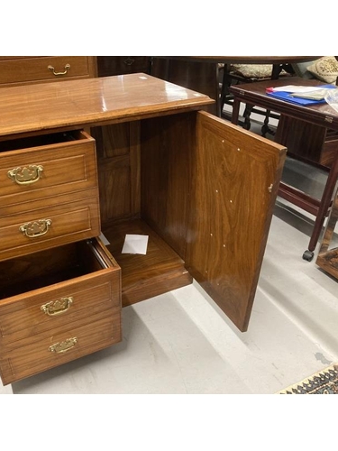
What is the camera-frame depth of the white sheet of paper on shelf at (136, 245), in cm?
160.2
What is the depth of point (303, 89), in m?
1.711
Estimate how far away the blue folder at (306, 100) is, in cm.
157.8
